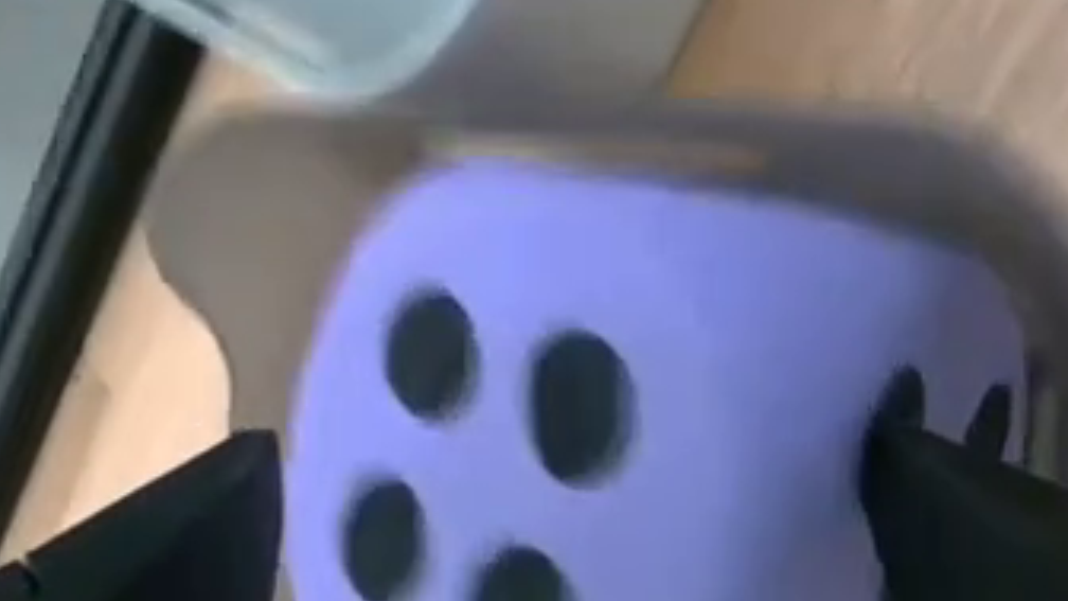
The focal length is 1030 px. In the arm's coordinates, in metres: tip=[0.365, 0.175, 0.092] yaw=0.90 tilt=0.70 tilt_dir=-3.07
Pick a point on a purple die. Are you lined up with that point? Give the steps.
Purple die: at (624, 494)
Where the gripper would land, going straight down: (609, 458)
Error right in the picture ≈ 0.002 m
Error up in the picture ≈ -0.004 m
Picture right, in the arm's axes = (cos(yaw), sin(yaw)) = (cos(0.90), sin(0.90)) = (0.622, 0.783)
Picture up, in the arm's axes = (-sin(yaw), cos(yaw)) = (-0.783, 0.622)
Move = error right × picture right + error up × picture up = 0.002 × (0.622, 0.783) + (-0.004) × (-0.783, 0.622) = (0.004, -0.001) m
New position = tip + move = (0.365, 0.175) + (0.004, -0.001) = (0.369, 0.174) m
Distance to move = √(0.004² + (-0.001)²) = 0.004 m
Lined up (within 0.02 m)? 0.004 < 0.02, so yes
